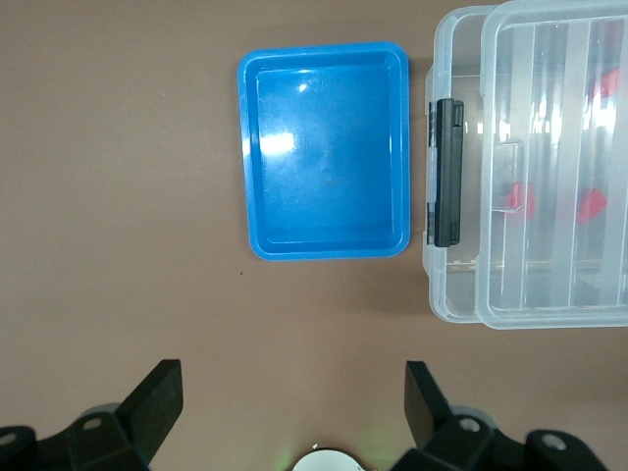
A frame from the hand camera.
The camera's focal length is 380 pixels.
The depth of the blue tray is 62.9 centimetres.
Edge to edge, the blue tray spans 26.4 centimetres.
